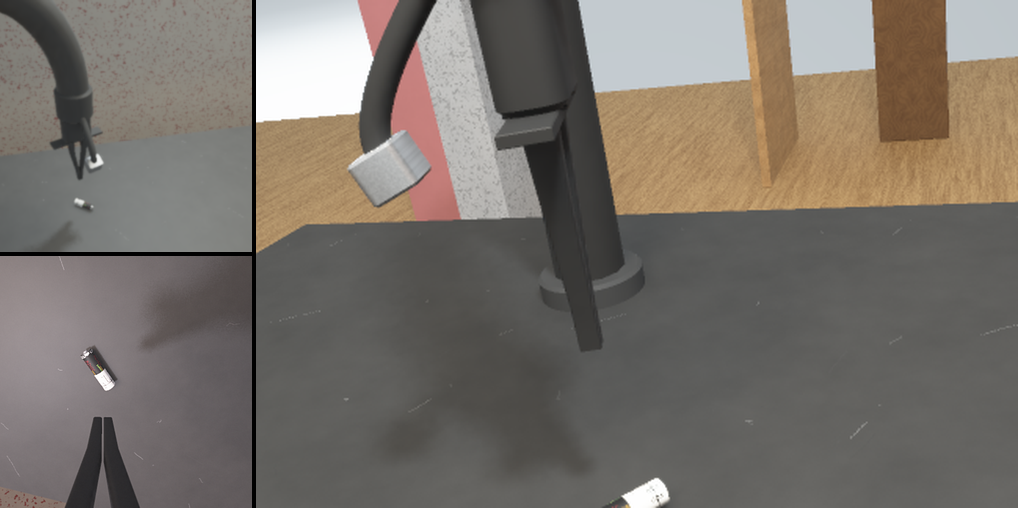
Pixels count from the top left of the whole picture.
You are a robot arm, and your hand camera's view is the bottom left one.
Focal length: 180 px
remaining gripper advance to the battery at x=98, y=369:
9.0 cm.
